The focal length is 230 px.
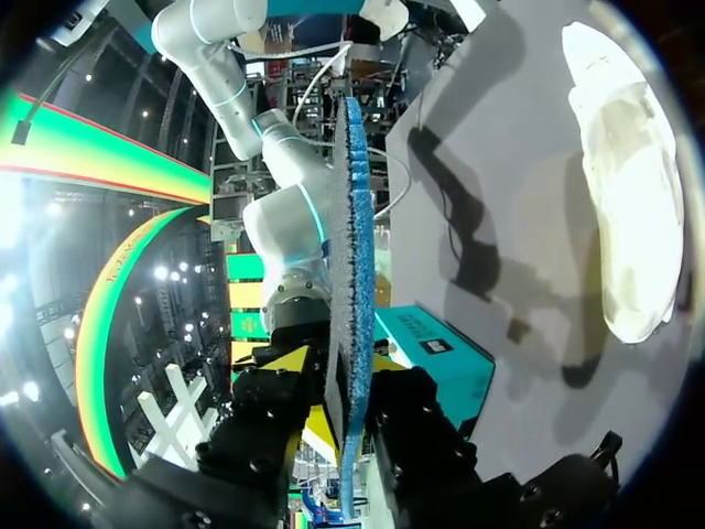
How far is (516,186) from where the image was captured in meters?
0.261

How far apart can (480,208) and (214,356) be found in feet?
25.074

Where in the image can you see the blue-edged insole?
(353, 254)

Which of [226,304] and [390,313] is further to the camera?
[226,304]

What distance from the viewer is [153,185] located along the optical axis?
325.9cm

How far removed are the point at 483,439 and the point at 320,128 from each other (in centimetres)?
259.5

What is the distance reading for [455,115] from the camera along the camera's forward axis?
0.372m

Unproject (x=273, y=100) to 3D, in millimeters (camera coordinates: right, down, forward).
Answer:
(-885, -2036, 2299)

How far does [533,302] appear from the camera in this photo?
24.1 cm

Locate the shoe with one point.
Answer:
[622, 198]

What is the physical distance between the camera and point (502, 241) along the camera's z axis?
1.011ft

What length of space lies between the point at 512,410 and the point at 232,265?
7292mm

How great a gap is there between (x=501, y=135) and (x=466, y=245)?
0.224 meters

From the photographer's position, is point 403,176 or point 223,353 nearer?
point 403,176

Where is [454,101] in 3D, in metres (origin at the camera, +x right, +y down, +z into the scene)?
(0.230, -0.339, 0.361)

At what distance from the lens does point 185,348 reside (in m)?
4.910

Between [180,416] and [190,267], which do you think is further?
[190,267]

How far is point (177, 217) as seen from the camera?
4669mm

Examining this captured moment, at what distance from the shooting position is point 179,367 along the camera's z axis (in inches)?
161.02
